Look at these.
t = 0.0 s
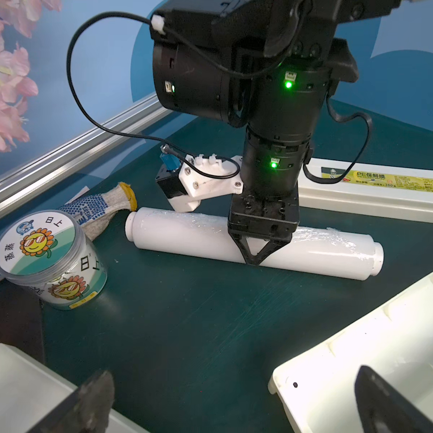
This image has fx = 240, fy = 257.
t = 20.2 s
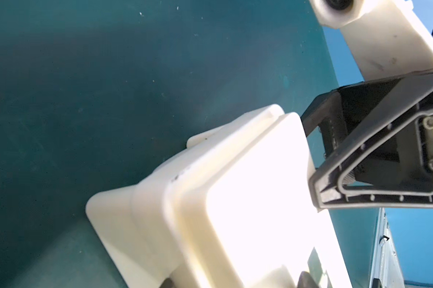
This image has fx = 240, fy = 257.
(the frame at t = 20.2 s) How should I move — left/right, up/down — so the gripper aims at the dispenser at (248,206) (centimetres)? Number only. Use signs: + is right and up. 0.5, 2.9
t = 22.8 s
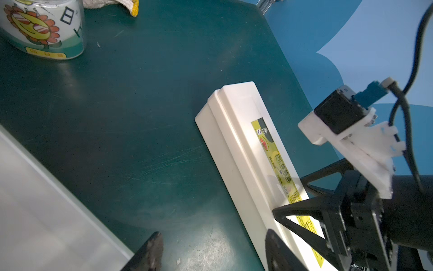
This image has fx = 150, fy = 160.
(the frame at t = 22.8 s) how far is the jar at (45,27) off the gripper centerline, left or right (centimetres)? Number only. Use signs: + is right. -16.3
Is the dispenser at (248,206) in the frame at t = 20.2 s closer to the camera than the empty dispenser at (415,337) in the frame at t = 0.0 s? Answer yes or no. Yes
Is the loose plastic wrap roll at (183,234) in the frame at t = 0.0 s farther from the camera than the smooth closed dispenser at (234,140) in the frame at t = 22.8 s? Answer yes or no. Yes
